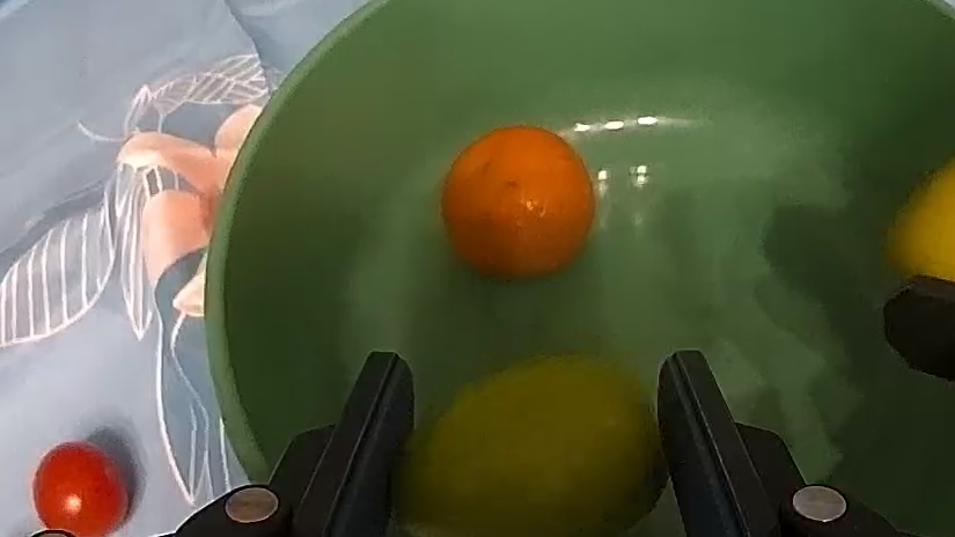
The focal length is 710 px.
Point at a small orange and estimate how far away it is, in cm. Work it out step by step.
Position in the image: (518, 190)
Opposite edges: (441, 212), (592, 191)
Span in the image = sqrt((592 - 441)**2 + (212 - 191)**2) = 152 px
Physical span ~ 4.4 cm
Distance = focal length * physical span / span in the image = 710 * 4.4 / 152 = 20.6 cm
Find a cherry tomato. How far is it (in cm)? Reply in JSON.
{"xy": [80, 493], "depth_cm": 16.0}
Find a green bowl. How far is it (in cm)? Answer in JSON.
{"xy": [755, 90], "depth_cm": 23.4}
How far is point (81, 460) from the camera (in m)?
0.165
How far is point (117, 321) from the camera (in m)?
0.210
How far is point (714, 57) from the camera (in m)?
0.232
